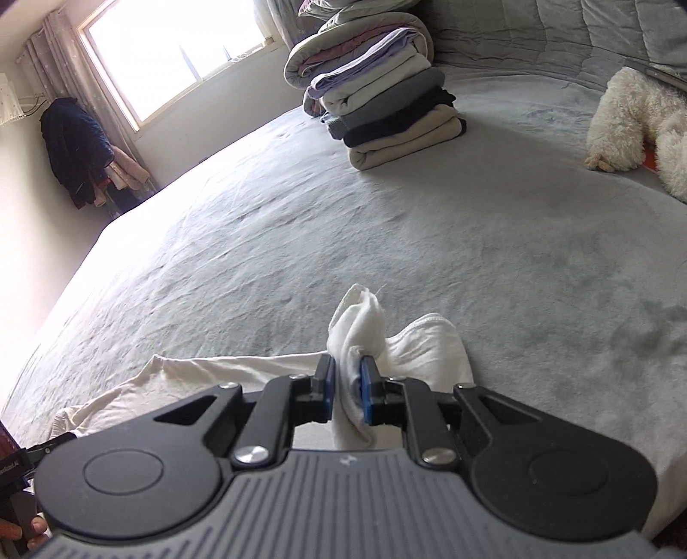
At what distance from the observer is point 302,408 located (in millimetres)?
96

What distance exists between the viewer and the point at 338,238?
0.375 meters

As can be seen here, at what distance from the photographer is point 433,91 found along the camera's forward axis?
413 mm

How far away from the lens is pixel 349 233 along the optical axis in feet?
1.228

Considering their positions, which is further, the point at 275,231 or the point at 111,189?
the point at 111,189

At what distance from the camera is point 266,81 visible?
7.016 feet

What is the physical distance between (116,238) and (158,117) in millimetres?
1582

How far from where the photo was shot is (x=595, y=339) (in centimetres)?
15.7

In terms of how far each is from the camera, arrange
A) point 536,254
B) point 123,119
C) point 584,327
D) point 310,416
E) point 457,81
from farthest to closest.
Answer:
1. point 123,119
2. point 457,81
3. point 536,254
4. point 584,327
5. point 310,416

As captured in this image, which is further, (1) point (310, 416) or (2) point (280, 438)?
(1) point (310, 416)

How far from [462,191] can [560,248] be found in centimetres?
14.6

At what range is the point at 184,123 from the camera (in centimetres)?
219.0

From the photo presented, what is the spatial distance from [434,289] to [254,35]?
2.814m

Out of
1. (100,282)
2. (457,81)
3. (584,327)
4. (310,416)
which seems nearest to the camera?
(310,416)

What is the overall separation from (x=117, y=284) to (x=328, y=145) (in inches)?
25.41

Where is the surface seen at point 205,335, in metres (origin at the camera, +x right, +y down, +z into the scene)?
(-0.165, 0.059, 0.349)

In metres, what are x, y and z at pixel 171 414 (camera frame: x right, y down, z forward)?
(-0.046, 0.034, 0.070)

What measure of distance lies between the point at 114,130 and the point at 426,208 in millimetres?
2925

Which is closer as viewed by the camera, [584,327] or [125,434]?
[125,434]

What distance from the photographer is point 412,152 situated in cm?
46.5

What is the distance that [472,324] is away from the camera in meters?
0.215

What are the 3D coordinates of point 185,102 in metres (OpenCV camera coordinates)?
(-1.331, -1.512, 2.088)

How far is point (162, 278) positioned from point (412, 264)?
48.4 centimetres
